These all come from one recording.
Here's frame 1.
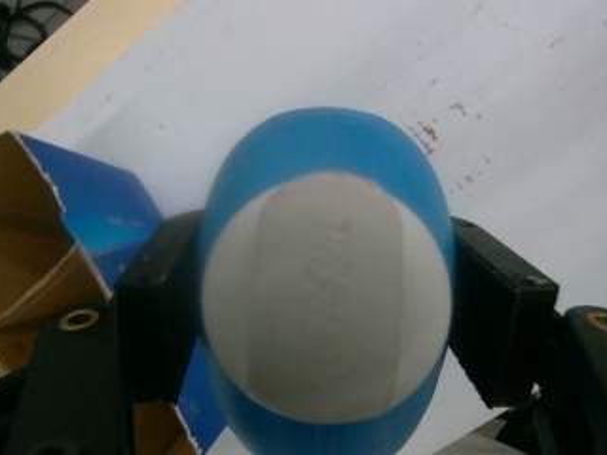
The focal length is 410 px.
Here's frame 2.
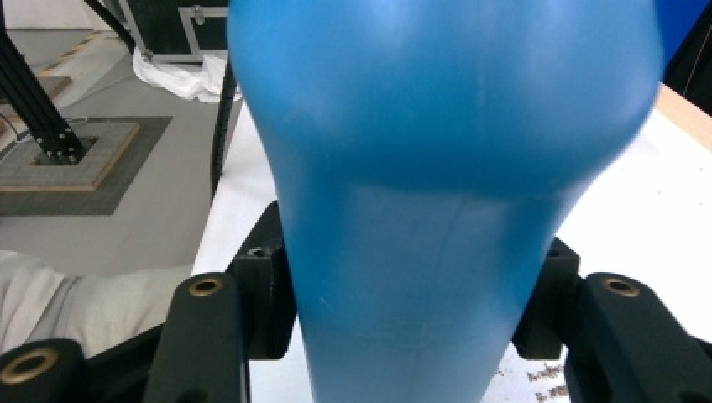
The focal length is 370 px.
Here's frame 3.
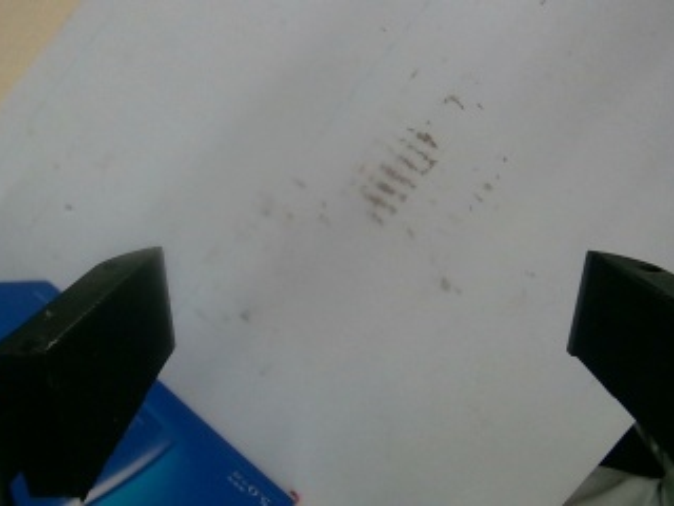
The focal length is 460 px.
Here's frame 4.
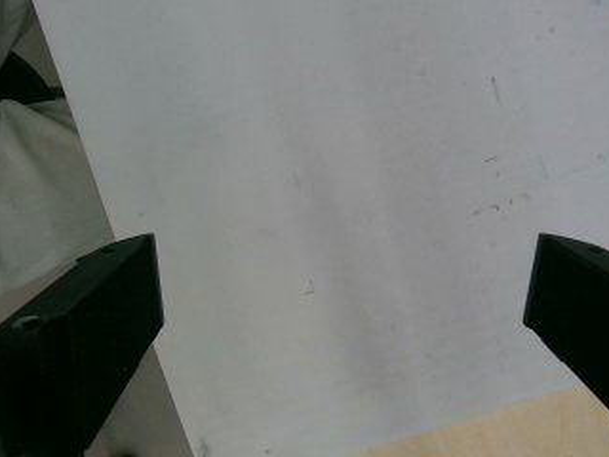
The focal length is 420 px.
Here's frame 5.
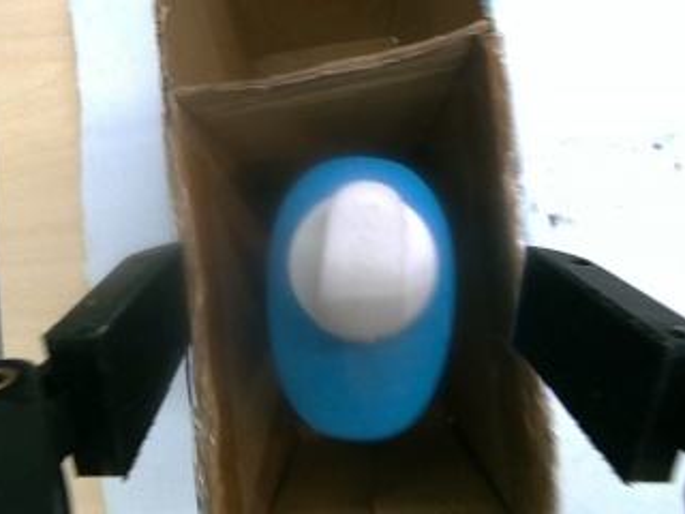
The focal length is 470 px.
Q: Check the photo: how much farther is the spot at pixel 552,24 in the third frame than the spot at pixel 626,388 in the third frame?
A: 238 millimetres
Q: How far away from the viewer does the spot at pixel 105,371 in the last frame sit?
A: 69 millimetres
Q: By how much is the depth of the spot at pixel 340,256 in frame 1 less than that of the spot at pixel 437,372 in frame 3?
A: 255 millimetres
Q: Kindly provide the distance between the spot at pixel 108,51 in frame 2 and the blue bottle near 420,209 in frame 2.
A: 2798 millimetres
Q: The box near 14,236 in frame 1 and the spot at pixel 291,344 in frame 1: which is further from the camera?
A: the box near 14,236 in frame 1
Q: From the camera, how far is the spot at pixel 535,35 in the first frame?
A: 378 millimetres
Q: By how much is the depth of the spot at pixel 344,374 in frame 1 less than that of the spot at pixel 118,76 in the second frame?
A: 1891 millimetres
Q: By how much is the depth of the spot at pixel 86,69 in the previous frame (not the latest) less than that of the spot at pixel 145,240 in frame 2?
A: 909 millimetres
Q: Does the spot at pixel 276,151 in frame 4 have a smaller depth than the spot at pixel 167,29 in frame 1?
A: yes
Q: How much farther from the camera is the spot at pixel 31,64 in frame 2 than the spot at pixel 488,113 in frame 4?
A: 1868 millimetres
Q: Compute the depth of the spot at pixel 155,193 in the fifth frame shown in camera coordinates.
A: 307 millimetres
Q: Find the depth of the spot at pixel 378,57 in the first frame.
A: 394 millimetres
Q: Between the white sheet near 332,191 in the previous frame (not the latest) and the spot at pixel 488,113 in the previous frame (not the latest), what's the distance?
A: 99 millimetres
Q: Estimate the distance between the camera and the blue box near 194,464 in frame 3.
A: 279 millimetres
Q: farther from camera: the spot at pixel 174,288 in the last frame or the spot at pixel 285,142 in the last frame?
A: the spot at pixel 285,142 in the last frame
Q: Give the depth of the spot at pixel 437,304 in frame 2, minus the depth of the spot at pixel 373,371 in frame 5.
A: -47 millimetres
